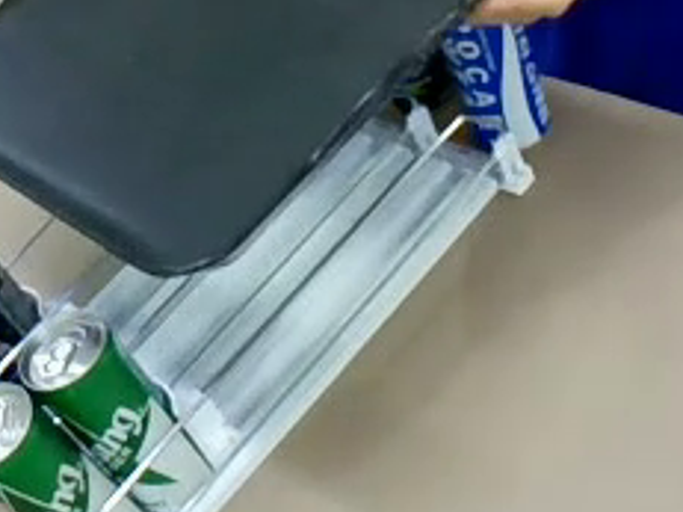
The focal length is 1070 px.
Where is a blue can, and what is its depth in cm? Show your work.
Location: (495, 63)
Edges: (466, 97), (539, 70)
Apparent span = sqrt((539 - 466)^2 + (97 - 70)^2) = 78 px
Physical span ≈ 5.0 cm
Depth = focal length * physical span / apparent span = 1070 * 5.0 / 78 = 68.6 cm
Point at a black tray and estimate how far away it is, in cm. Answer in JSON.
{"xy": [238, 4], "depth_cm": 59.8}
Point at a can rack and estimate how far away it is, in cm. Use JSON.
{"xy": [252, 335], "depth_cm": 68.5}
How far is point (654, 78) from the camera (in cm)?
79.4
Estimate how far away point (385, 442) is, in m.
0.606
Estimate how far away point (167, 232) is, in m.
0.503
